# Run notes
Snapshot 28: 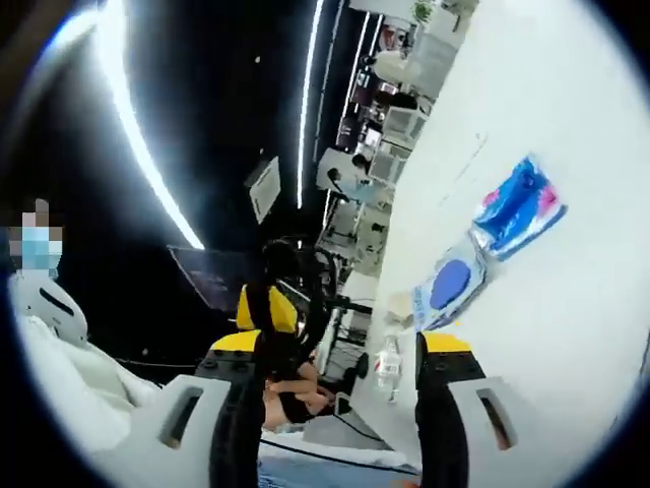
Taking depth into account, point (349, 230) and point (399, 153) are 2.9 meters apart.
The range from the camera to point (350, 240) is 5.7 meters.
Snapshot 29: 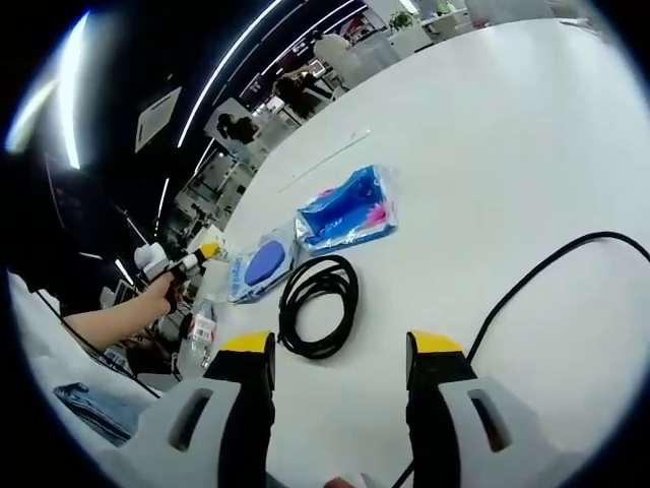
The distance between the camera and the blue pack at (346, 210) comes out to 0.3 meters.
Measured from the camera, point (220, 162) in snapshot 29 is 4.4 meters away.
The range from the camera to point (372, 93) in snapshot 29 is 0.5 meters.
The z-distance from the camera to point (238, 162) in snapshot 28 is 2.8 meters.
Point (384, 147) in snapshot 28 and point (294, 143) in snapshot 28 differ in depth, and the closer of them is point (384, 147) in snapshot 28.
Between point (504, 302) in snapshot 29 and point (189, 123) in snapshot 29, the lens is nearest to point (504, 302) in snapshot 29.
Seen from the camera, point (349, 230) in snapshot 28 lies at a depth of 5.6 meters.
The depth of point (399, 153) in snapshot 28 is 3.1 meters.
